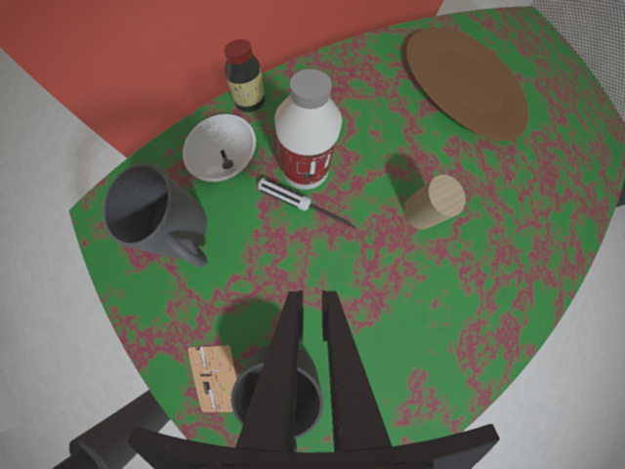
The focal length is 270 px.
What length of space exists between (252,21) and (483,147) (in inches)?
25.39

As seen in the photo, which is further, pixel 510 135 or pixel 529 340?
pixel 510 135

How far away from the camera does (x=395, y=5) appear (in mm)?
760

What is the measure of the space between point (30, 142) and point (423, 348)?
219.4cm

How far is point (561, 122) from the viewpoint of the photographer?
0.387 metres

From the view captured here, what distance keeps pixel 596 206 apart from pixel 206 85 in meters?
1.054

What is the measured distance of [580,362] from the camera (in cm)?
95.9

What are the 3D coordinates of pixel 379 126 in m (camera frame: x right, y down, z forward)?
(0.091, -0.147, 0.347)

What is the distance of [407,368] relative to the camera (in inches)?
11.59

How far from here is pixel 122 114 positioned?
0.571 meters

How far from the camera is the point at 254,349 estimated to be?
0.953ft

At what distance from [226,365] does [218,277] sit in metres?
0.105

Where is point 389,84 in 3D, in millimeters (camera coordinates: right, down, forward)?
(116, -227, 362)

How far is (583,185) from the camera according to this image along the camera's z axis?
36.4 centimetres

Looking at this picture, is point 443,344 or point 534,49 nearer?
point 443,344

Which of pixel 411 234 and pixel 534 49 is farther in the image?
pixel 534 49

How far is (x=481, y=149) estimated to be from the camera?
0.353 metres
